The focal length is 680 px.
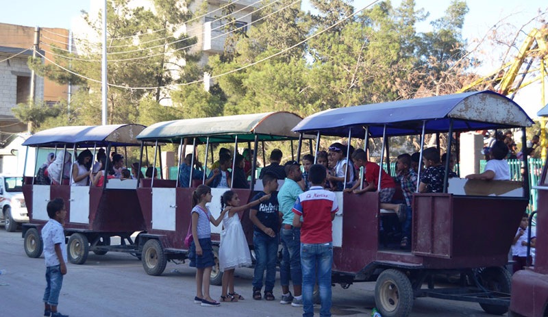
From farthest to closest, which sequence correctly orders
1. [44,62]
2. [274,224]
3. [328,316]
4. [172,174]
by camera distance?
[44,62], [172,174], [274,224], [328,316]

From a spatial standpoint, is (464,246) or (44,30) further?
(44,30)

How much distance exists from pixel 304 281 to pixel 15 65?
1650 inches

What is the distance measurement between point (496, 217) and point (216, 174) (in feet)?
16.2

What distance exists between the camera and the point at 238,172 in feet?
37.0

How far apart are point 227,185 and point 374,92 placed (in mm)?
14977

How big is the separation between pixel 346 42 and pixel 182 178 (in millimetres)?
15538

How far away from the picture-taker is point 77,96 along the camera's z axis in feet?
116

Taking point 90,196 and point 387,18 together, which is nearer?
point 90,196

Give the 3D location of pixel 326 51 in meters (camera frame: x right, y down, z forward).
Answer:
(2.06, -4.19, 26.72)

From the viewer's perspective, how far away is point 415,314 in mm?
8867

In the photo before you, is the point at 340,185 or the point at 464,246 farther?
the point at 340,185

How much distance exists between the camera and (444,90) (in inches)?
915

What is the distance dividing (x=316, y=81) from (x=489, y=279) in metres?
16.8

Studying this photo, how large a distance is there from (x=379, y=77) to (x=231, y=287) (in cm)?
1714

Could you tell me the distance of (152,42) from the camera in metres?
31.7

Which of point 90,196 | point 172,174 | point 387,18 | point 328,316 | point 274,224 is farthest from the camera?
point 387,18

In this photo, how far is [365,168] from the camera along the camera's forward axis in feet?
29.9

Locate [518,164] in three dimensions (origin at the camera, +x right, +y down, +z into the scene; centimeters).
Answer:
(520, 13, 1450)

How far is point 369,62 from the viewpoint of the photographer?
83.0ft

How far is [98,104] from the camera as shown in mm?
33250

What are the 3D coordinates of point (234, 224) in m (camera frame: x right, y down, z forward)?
(-0.55, 0.92, 9.52)

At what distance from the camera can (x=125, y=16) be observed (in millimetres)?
34438
